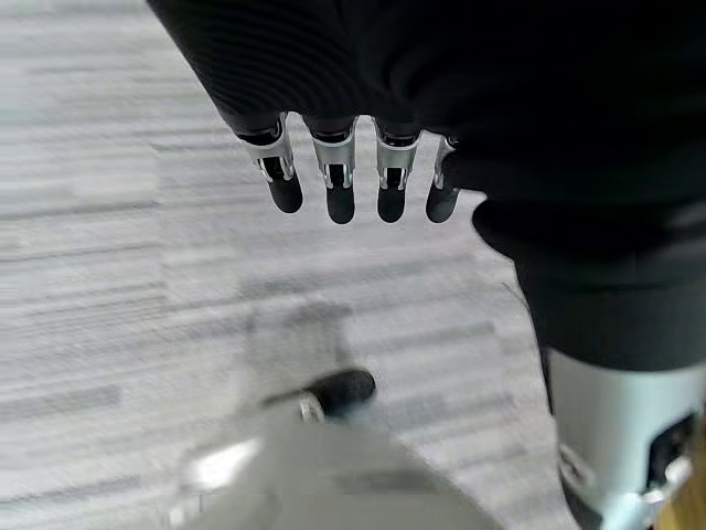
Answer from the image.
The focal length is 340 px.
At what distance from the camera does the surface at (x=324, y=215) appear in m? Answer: 0.591
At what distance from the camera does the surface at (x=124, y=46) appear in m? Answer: 0.584
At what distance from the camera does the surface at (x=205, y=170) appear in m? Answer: 0.566
